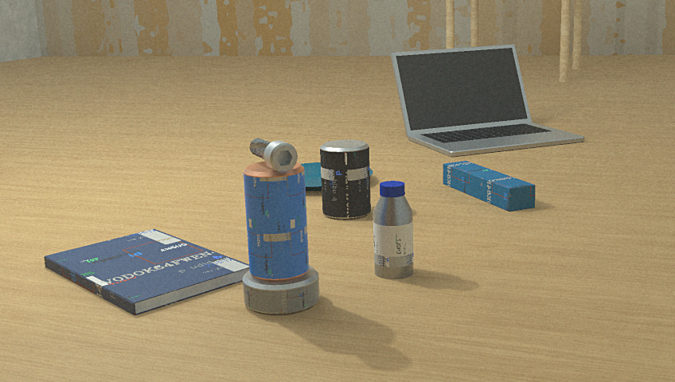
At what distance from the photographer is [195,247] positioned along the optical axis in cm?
108.7

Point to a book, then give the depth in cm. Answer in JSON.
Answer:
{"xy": [146, 270], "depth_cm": 100.8}

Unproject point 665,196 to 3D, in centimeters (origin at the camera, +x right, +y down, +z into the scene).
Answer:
(51.6, 0.8, 130.5)

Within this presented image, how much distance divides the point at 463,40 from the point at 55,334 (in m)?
3.095

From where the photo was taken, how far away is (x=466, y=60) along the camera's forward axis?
1913 millimetres

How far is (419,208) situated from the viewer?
4.220ft

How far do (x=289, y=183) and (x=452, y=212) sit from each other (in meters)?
0.455

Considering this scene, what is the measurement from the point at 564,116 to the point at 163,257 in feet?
4.279

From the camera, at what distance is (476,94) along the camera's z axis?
190.2cm

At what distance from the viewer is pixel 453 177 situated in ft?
4.581

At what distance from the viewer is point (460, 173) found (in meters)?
1.372

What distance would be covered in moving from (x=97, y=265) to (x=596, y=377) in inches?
24.11

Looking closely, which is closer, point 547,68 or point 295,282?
point 295,282

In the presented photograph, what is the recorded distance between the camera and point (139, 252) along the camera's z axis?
3.531 feet

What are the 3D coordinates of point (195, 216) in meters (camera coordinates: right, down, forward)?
(-0.221, 0.040, 1.290)

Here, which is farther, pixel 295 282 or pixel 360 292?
pixel 360 292

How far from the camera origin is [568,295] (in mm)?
919

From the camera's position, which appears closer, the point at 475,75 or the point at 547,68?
the point at 475,75
